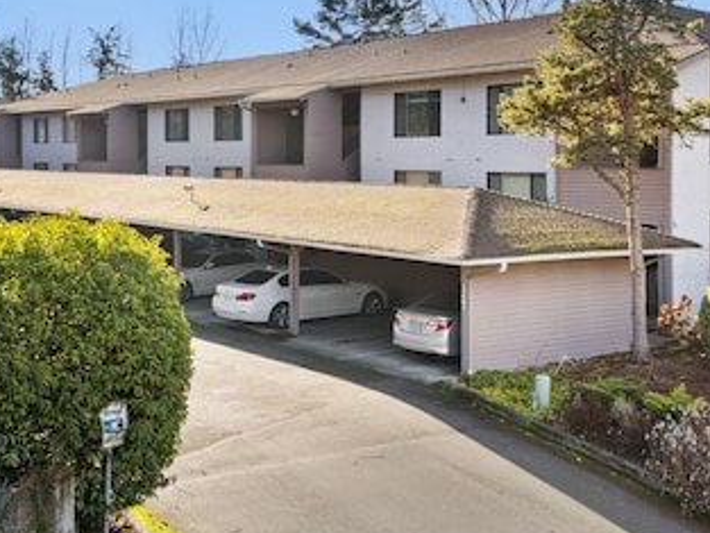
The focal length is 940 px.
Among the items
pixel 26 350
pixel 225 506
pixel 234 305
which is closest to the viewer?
pixel 26 350

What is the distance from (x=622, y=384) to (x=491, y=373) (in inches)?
127

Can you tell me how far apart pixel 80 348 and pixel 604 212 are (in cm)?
1642

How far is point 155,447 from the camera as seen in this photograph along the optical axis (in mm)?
8721

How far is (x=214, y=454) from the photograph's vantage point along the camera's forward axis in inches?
513

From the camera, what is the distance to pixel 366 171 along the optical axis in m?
28.5

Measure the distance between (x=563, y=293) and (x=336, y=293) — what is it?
7.28 m

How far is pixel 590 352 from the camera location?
19.0 metres

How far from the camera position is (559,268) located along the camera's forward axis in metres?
18.4

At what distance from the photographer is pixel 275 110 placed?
33.3 meters

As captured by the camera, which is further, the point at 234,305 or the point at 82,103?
the point at 82,103

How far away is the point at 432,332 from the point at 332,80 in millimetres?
13800

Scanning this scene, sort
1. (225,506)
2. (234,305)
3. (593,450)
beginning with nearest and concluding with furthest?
(225,506) < (593,450) < (234,305)

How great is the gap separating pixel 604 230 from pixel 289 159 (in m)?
16.1

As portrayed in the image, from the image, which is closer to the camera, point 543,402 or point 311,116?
point 543,402

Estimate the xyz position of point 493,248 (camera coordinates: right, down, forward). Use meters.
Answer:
(2.49, -0.33, 16.95)

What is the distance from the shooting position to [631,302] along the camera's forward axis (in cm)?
1928

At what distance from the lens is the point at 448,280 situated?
25277 millimetres

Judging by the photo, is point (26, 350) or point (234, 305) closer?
point (26, 350)

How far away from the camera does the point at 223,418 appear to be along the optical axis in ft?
48.7

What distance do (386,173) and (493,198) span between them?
8.34m

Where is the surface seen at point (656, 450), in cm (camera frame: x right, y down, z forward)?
(398, 242, 1252)

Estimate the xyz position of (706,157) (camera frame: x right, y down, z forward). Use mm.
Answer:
(8122, -2524, 21845)
